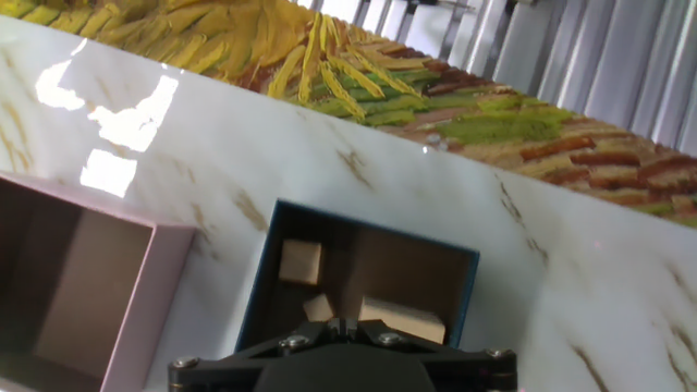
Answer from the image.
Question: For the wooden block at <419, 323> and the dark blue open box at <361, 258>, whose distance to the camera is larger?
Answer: The dark blue open box.

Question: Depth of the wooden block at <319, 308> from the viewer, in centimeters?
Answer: 38.9 cm.

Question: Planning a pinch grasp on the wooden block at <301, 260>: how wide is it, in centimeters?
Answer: 3.0 cm.

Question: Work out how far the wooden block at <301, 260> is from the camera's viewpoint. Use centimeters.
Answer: 38.3 cm.

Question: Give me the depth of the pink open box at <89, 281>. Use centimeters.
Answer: 42.3 cm.

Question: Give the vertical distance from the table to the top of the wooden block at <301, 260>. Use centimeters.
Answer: 3.1 cm.

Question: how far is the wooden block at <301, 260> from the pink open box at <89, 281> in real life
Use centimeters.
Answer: 19.0 cm.

